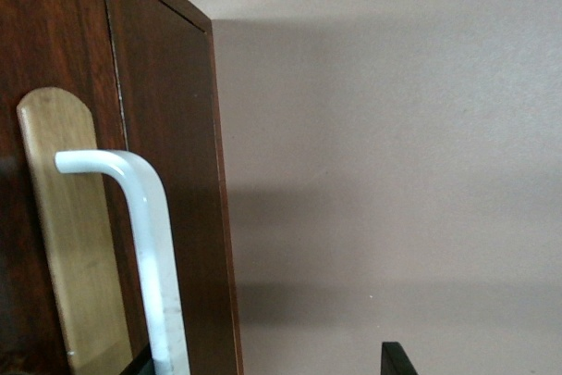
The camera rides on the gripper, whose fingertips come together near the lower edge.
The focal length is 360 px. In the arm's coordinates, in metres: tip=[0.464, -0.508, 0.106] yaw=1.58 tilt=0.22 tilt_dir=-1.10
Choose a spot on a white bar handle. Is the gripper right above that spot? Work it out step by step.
White bar handle: at (136, 176)
Spot straight below the gripper: (314, 279)
Error right in the image ≈ -0.035 m
Error up in the image ≈ 0.086 m
Image right, in the arm's axes = (cos(yaw), sin(yaw)) = (cos(1.58), sin(1.58)) = (-0.009, 1.000)
Image up, in the arm's axes = (-sin(yaw), cos(yaw)) = (-1.000, -0.009)
Move = error right · image right + error up · image up = -0.035 · (-0.009, 1.000) + 0.086 · (-1.000, -0.009) = (-0.086, -0.036) m
Goal = tip + move = (0.464, -0.508) + (-0.086, -0.036) = (0.378, -0.544) m
Distance to move = √((-0.086)² + (-0.036)²) = 0.093 m
Lined up (within 0.02 m)? 0.093 ≥ 0.02, so no
